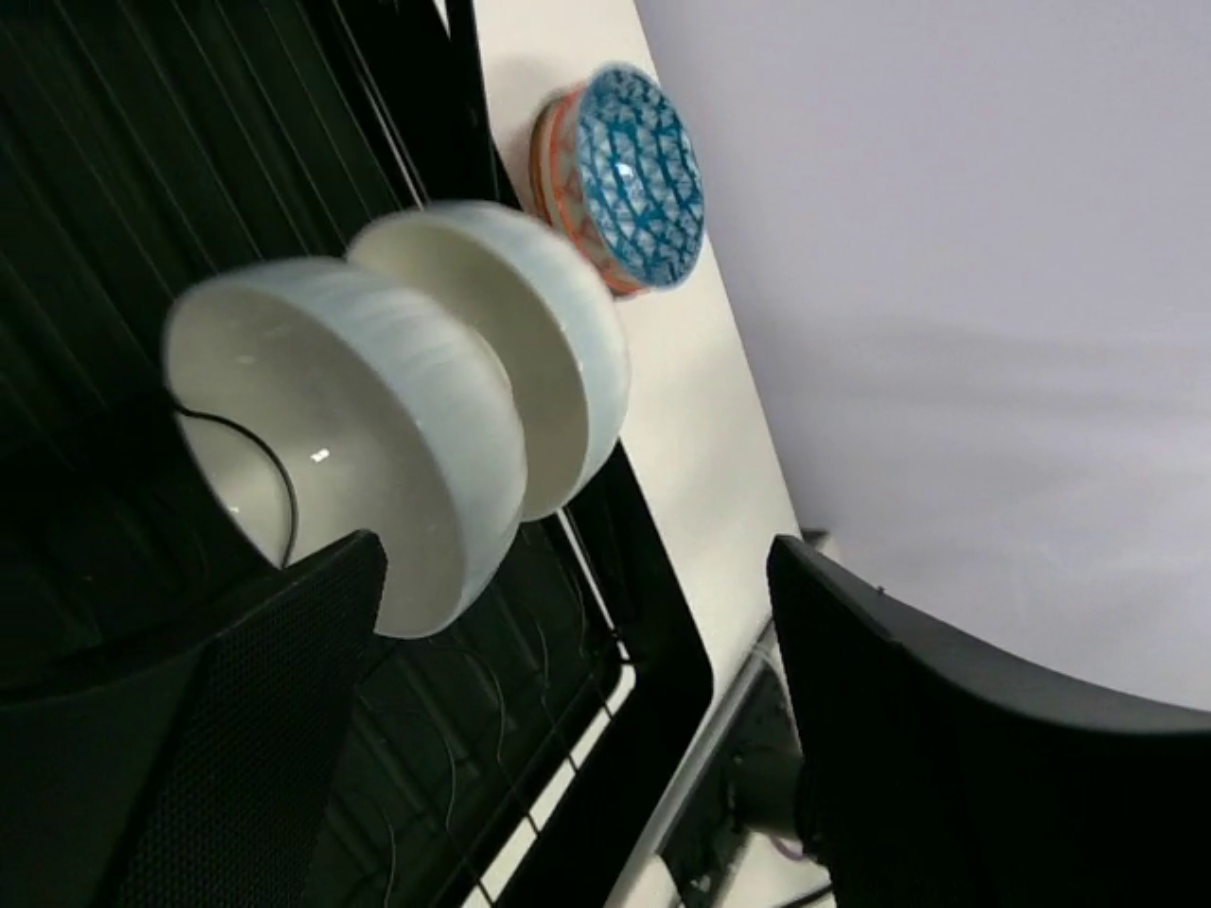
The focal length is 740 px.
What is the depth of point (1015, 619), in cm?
71.4
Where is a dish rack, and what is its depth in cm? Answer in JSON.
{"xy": [186, 140], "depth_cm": 26.4}
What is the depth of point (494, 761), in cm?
35.8
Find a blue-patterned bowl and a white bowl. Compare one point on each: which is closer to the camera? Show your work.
Blue-patterned bowl: pixel (619, 169), depth ≈ 43.7 cm
White bowl: pixel (381, 401), depth ≈ 17.8 cm
Depths: 17.8 < 43.7
Answer: white bowl
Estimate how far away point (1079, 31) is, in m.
0.485
